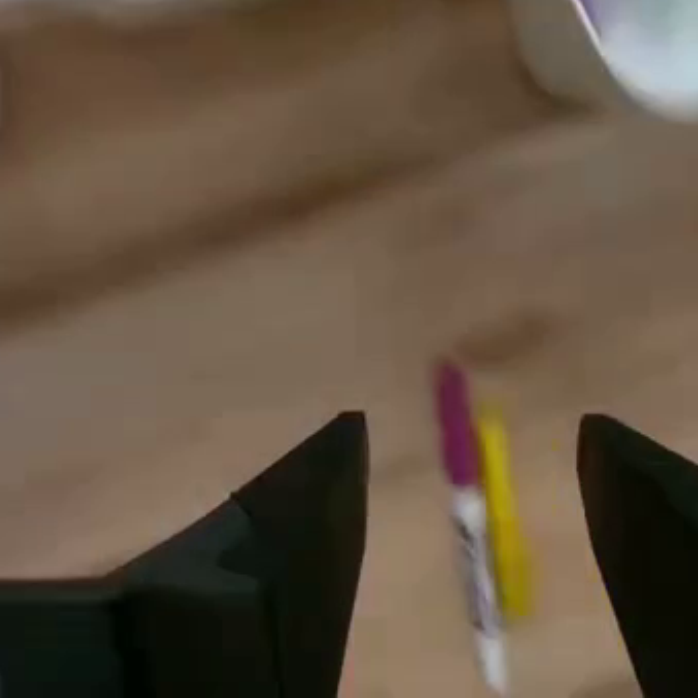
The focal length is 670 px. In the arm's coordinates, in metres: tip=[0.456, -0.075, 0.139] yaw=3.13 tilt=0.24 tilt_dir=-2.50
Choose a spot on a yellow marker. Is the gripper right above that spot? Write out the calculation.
Yellow marker: pixel (505, 524)
Where the gripper would land: (386, 316)
Gap right in the image: about 0.042 m
Gap up in the image: about -0.080 m
Image right, in the arm's axes = (cos(yaw), sin(yaw)) = (cos(3.13), sin(3.13)) = (-1.000, 0.012)
Image up, in the arm's axes = (-sin(yaw), cos(yaw)) = (-0.012, -1.000)
Move = gap right * image right + gap up * image up = 0.042 * (-1.000, 0.012) + (-0.080) * (-0.012, -1.000) = (-0.041, 0.081) m
Goal = tip + move = (0.456, -0.075) + (-0.041, 0.081) = (0.415, 0.006) m
Length of the move = sqrt((-0.041)^2 + 0.081^2) = 0.091 m
Lined up (within 0.02 m)? 0.091 >= 0.02, so no
